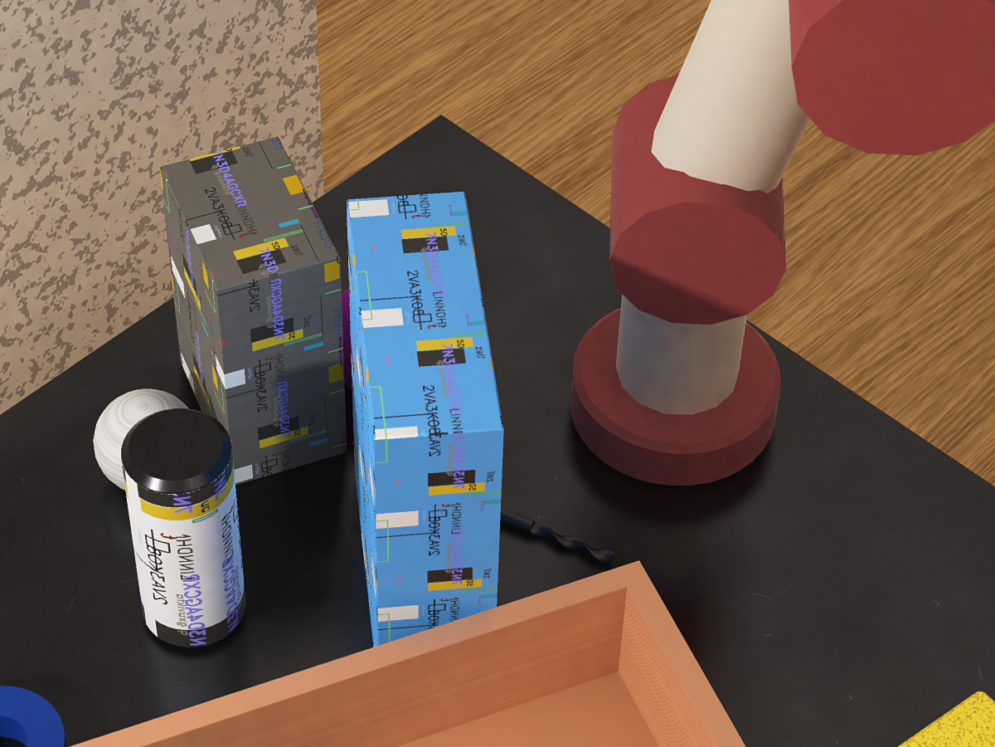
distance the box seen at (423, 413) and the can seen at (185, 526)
0.5 ft
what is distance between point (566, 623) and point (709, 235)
0.7 ft
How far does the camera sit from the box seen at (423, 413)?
3.6 ft
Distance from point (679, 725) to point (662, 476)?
0.6 ft
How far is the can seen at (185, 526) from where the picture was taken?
3.9 ft
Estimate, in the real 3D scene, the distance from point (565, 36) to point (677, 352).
4.6 ft
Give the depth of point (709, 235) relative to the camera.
4.0 ft
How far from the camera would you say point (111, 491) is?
4.4 ft
